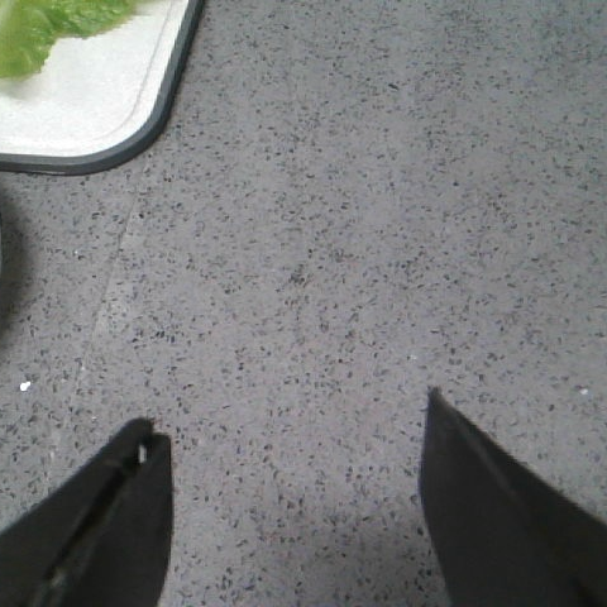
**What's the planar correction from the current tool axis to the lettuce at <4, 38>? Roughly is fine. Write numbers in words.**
left by fifteen centimetres; up by eight centimetres

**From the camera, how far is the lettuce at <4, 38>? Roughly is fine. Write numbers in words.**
thirty-three centimetres

